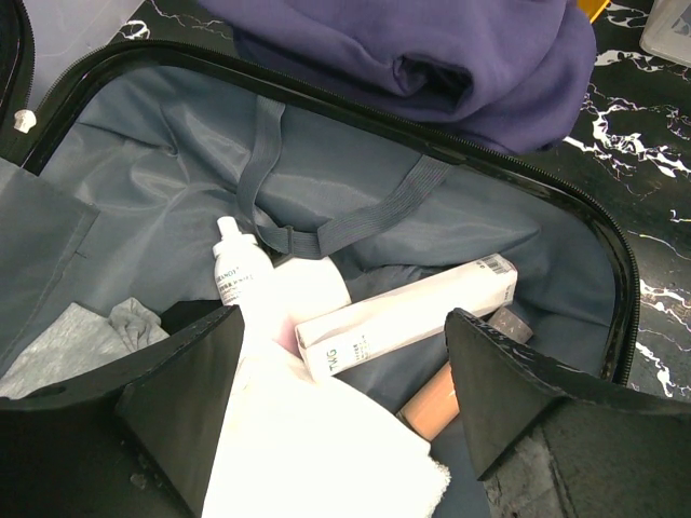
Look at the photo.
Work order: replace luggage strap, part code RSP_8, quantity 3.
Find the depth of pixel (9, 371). 318mm
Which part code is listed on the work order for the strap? RSP_8
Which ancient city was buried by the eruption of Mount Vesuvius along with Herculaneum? Pompeii was buried by the eruption in 79 AD.
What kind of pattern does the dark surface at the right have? White marble-like veins
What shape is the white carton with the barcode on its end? It is a long, narrow rectangular box.
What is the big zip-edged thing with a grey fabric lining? An open suitcase
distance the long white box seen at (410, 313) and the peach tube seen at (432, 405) 72mm
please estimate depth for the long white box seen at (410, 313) 296mm
